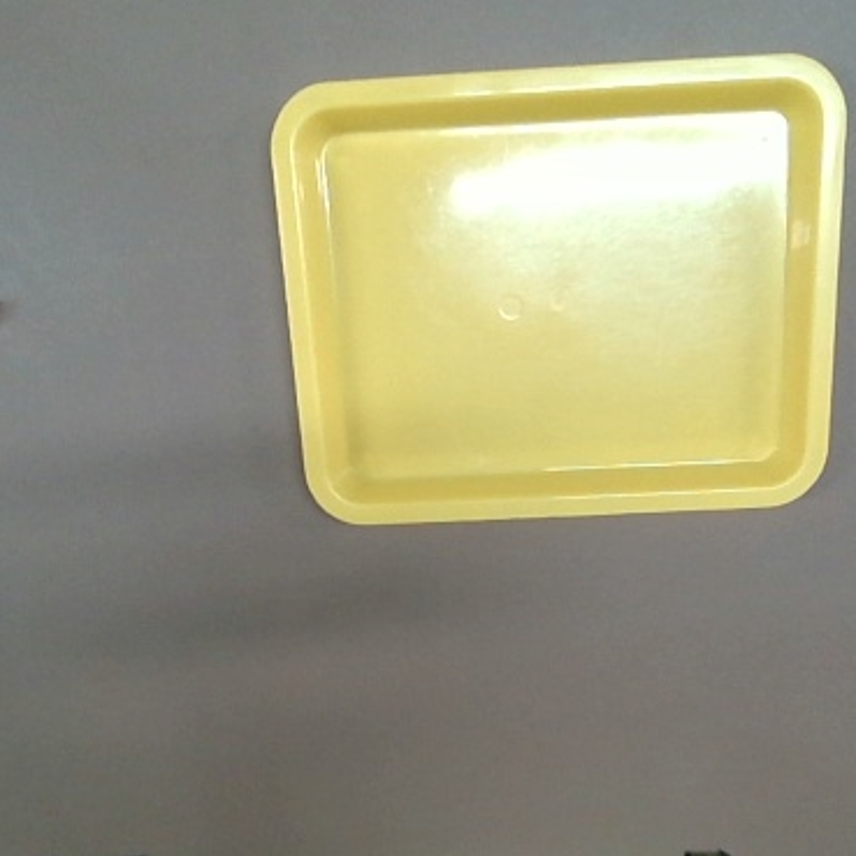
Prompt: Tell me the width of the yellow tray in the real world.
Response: That'd be about 13.2 inches.

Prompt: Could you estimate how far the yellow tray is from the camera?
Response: 22.3 inches.

